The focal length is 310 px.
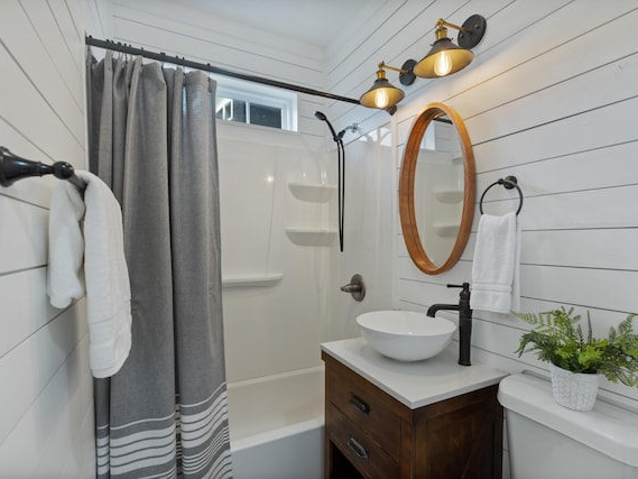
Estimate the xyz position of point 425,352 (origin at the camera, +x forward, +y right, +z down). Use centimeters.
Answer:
(112, 38, 41)

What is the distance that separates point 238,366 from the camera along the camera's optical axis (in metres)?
2.08

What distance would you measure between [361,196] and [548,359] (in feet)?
4.29

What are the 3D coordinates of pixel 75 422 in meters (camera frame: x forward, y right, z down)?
(0.91, -0.72, 0.54)

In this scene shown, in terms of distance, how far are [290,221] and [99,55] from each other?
4.38 ft

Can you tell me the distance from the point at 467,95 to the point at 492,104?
136mm

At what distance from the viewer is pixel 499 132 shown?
1.14 meters

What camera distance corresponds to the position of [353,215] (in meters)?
2.05

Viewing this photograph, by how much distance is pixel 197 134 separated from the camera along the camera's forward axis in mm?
1326

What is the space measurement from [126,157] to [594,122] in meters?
1.56

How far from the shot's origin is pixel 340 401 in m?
1.31

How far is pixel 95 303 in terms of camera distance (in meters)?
0.68

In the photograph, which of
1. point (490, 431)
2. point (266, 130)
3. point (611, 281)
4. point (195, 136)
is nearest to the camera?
point (611, 281)

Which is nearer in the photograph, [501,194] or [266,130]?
[501,194]

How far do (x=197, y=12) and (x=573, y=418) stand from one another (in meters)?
2.60

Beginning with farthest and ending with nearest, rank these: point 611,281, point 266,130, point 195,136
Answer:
point 266,130
point 195,136
point 611,281

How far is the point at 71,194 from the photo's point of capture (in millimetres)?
671

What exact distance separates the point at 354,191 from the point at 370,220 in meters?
0.27

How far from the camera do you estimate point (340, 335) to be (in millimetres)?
2195

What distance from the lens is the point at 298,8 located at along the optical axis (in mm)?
1889

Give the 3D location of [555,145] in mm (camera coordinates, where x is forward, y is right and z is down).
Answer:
(976, 743, -295)

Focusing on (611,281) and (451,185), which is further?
(451,185)
